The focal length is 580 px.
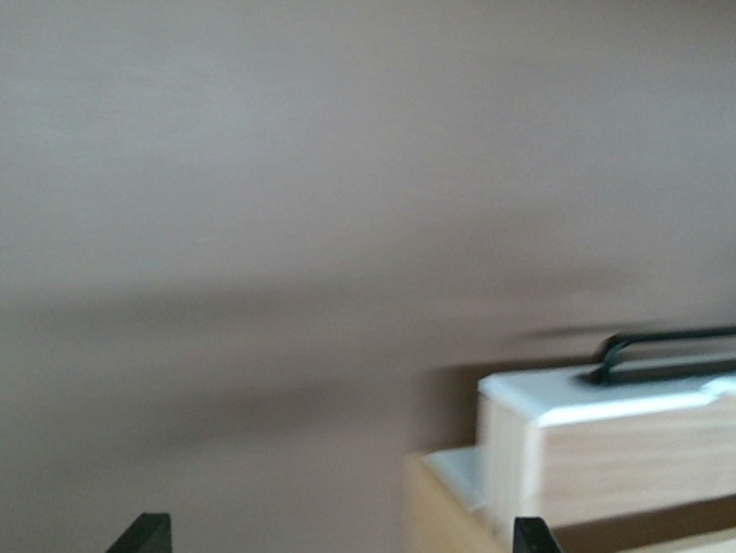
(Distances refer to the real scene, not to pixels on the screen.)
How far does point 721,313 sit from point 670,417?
254mm

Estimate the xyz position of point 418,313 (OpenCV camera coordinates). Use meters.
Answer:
(0.047, 0.035, 0.532)

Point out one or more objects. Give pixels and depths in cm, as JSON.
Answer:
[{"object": "panel", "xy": [676, 387], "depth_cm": 40.2}]

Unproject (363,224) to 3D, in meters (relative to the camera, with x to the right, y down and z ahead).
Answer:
(-0.004, -0.045, 0.505)

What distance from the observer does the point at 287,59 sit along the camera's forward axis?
0.467 metres

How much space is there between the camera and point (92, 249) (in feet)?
1.456

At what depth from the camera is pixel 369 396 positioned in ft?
1.733

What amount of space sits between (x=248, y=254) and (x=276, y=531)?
254 millimetres

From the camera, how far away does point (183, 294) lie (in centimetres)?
46.8

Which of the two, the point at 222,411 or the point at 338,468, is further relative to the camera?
the point at 338,468

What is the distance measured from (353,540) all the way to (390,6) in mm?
478

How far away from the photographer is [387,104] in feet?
1.628

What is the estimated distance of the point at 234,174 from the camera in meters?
0.467

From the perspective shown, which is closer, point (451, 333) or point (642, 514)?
point (642, 514)

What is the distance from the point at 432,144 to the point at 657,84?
24.9 centimetres

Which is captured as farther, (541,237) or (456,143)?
(541,237)

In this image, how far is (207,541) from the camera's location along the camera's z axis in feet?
1.645

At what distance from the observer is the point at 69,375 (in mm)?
451
